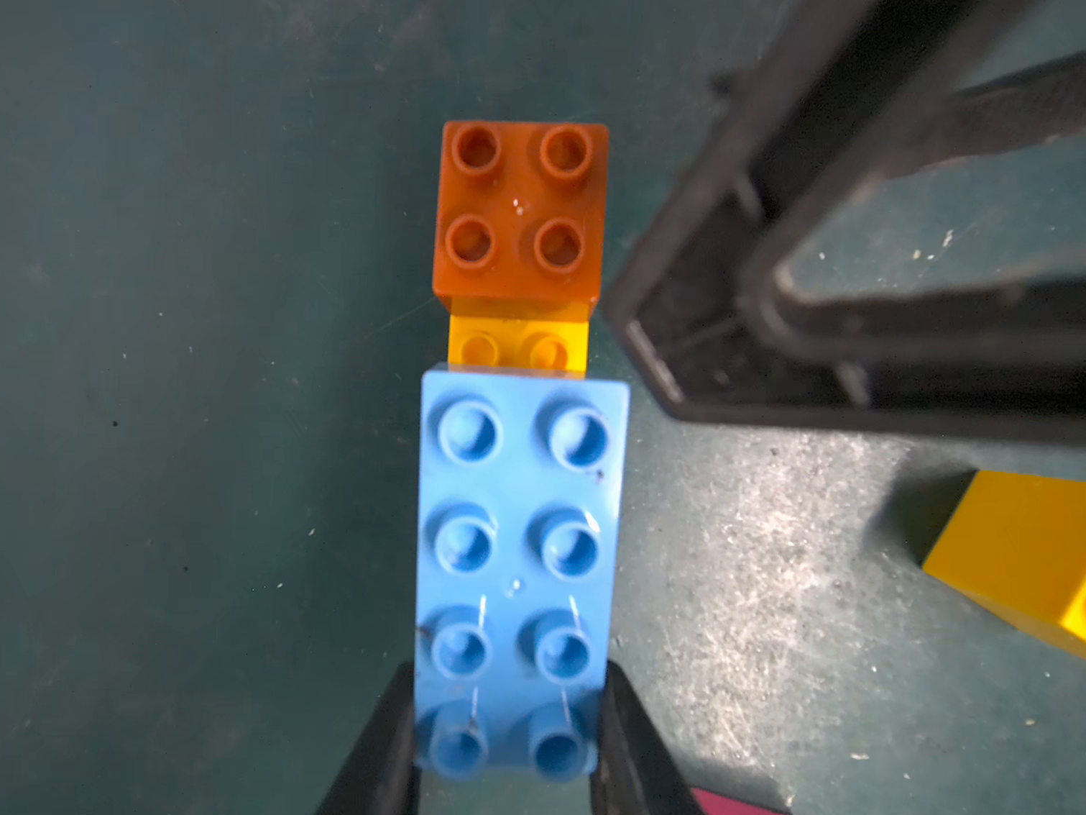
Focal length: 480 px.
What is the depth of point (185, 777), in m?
0.149
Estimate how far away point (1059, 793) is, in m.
0.133
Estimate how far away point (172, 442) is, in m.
0.149
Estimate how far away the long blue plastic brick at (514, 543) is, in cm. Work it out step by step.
Real size ~ 6.3 cm
Opposite edges: (499, 766), (527, 371)
Size in the image = sqrt((527 - 499)**2 + (766 - 371)**2) = 396 px
Distance = focal length * real size / size in the image = 480 * 6.3 / 396 = 7.6 cm
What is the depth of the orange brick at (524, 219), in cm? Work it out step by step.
Real size ~ 2.9 cm
Opposite edges: (437, 215), (603, 224)
Size in the image = sqrt((603 - 437)**2 + (224 - 215)**2) = 166 px
Distance = focal length * real size / size in the image = 480 * 2.9 / 166 = 8.4 cm
